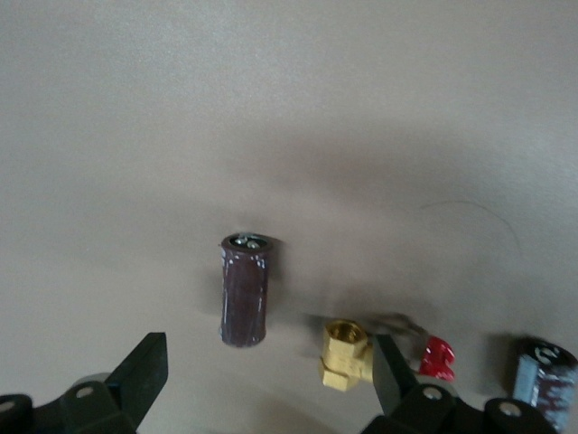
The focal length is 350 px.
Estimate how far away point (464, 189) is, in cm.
19.5
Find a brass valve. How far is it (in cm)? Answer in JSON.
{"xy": [346, 363], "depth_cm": 20.7}
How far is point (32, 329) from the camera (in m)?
0.248
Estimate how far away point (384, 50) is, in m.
0.180
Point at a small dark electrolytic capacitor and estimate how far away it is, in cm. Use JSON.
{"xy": [246, 250], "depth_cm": 19.0}
